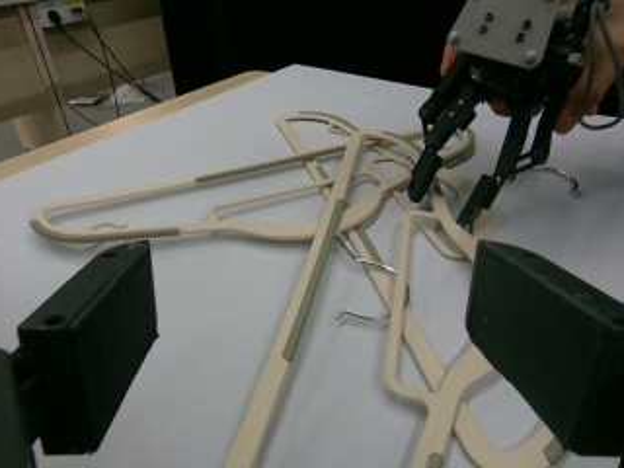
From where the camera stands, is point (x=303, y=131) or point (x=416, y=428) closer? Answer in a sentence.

Point (x=416, y=428) is nearer.

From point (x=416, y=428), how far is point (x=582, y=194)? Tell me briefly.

Best guess: 27.1 cm.

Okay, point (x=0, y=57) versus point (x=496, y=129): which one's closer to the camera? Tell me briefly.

Point (x=496, y=129), by the look of it.

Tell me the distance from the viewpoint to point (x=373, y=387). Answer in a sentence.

It's roughly 21.8 cm from the lens.

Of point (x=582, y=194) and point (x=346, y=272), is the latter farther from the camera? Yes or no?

no

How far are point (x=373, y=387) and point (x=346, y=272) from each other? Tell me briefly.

Approximately 8.7 cm.

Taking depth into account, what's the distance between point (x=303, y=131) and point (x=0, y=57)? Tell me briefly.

Somewhere around 140.6 cm.

